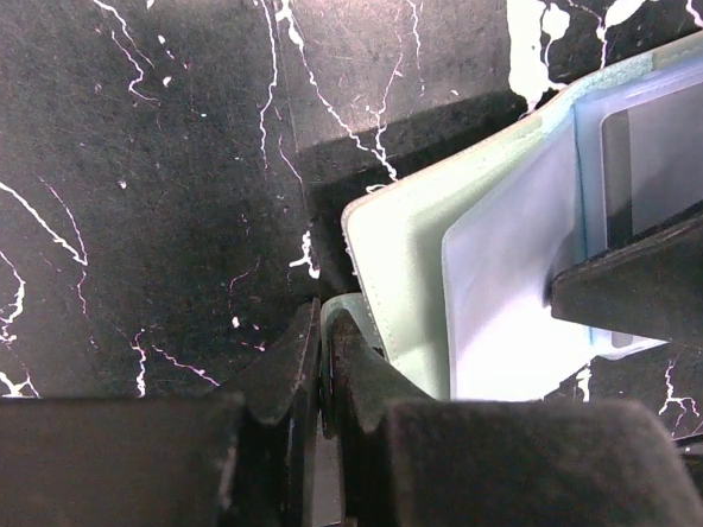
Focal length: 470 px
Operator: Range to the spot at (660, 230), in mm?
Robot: Roughly 126mm
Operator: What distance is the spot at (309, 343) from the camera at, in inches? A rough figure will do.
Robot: Roughly 4in
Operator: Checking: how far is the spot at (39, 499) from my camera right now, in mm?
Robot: Roughly 29mm
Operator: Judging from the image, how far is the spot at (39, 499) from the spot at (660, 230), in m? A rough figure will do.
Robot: Roughly 0.14m
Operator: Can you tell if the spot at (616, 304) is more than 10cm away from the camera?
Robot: Yes
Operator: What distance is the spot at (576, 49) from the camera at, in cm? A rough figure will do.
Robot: Roughly 13cm
